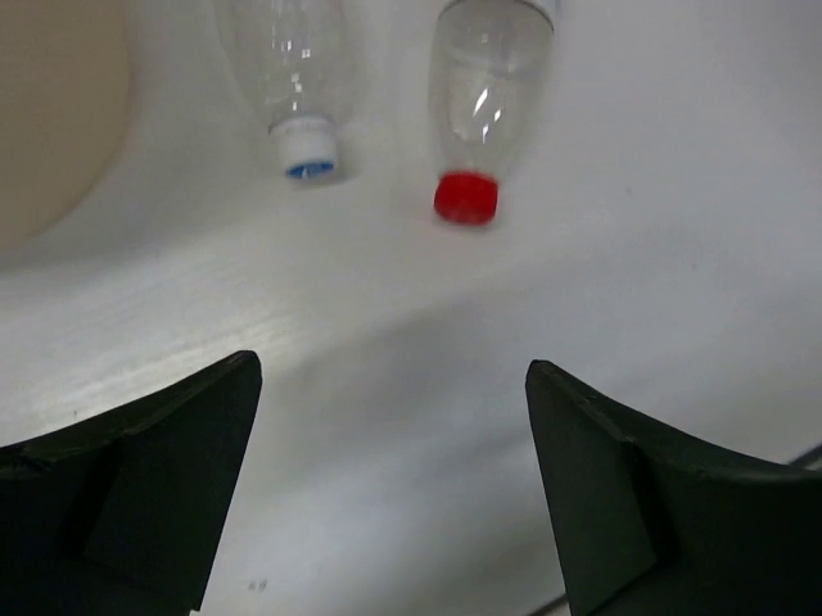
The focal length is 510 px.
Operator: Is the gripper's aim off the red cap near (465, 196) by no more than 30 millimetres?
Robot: no
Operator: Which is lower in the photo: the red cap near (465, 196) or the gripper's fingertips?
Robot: the gripper's fingertips
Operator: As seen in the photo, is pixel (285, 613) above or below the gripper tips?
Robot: below
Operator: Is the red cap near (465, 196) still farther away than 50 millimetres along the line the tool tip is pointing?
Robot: yes
